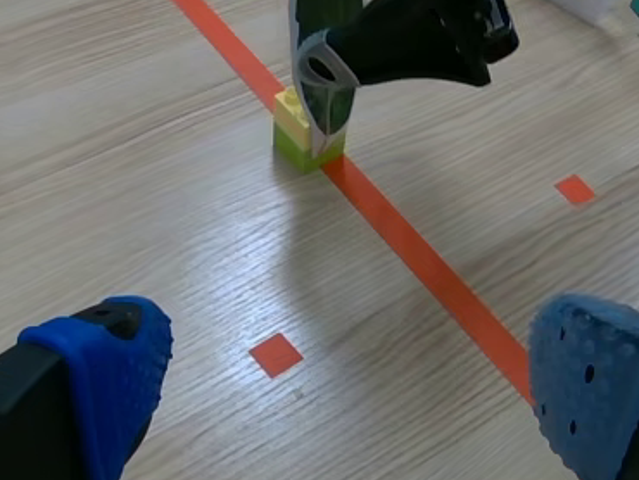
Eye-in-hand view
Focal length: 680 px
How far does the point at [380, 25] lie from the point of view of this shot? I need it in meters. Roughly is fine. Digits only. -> 0.29
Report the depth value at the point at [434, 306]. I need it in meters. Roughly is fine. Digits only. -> 0.36
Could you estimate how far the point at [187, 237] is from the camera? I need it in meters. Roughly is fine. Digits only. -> 0.38
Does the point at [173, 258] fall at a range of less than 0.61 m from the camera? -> yes
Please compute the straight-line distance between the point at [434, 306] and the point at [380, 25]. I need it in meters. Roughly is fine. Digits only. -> 0.15
